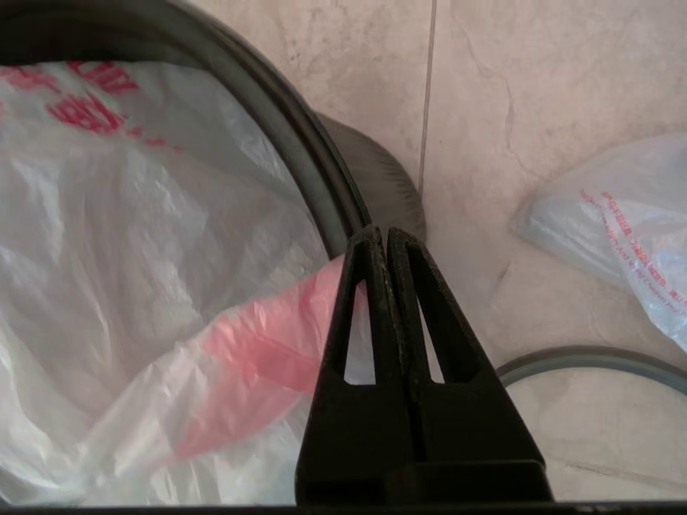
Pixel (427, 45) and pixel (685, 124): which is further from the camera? pixel (427, 45)
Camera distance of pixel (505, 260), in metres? 0.366 meters
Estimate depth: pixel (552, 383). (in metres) 0.364 meters
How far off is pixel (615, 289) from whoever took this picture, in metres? 0.340 meters
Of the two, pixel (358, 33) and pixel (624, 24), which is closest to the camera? pixel (624, 24)
